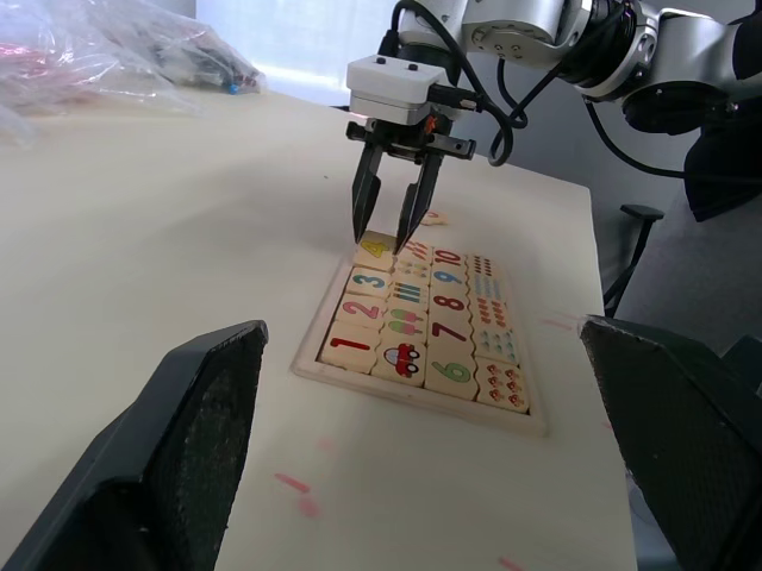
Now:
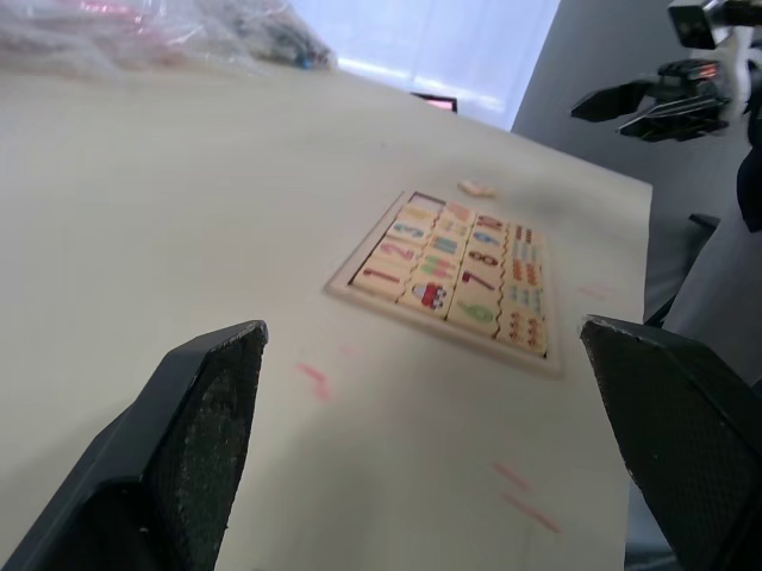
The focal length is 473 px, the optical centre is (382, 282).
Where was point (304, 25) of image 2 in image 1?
[227, 48]
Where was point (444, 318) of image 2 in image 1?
[422, 385]
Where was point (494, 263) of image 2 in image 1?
[460, 307]
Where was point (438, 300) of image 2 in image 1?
[412, 364]
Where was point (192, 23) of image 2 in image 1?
[104, 58]
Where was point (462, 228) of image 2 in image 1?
[422, 269]
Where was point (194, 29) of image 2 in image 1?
[108, 66]
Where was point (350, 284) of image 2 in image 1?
[319, 360]
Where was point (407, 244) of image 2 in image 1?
[370, 299]
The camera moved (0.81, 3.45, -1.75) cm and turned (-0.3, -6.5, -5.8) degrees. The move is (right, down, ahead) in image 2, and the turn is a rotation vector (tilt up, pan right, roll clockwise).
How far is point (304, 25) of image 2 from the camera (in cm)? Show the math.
Match in image 1: (227, 48)
Lens distortion: small
With the camera's turn undone = (227, 48) rotated by (0.3, 6.5, 5.8) degrees = (308, 40)
Disparity in y = 40 − 25 = 15 px
Pixels from centre = 40 − 282 = -242 px
Depth = (focal length × move down − pixels from centre × move ahead) / disparity = (473 × 3.45 − (-242) × (-1.75)) / 15 = (1631.85 − 423.5) / 15 = 1208.35 / 15 = 80.6 cm
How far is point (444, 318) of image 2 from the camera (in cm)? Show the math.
Match in image 1: (422, 385)
Lens distortion: small
With the camera's turn undone = (422, 385) rotated by (0.3, 6.5, 5.8) degrees = (466, 390)
Disparity in y = 390 − 318 = 72 px
Pixels from centre = 390 − 282 = 108 px
Depth = (focal length × move down − pixels from centre × move ahead) / disparity = (473 × 3.45 − 108 × (-1.75)) / 72 = (1631.85 − (-189)) / 72 = 1820.85 / 72 = 25.3 cm
